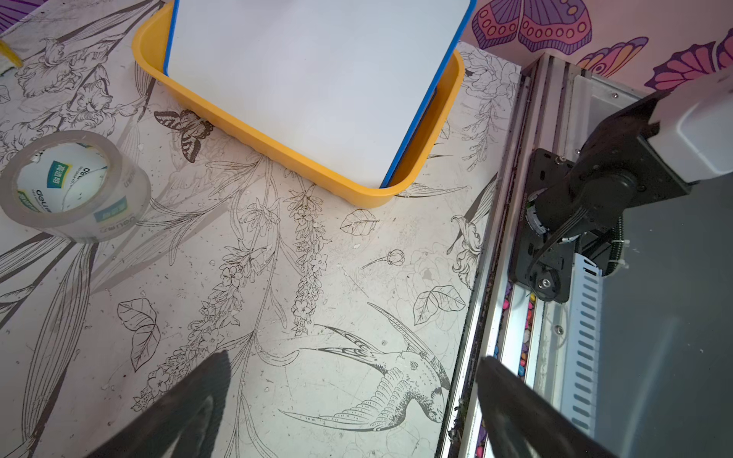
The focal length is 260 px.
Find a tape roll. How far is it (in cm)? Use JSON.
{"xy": [75, 191], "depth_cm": 29.4}
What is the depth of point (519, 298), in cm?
31.2
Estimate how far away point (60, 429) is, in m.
0.226
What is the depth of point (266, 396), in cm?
25.3
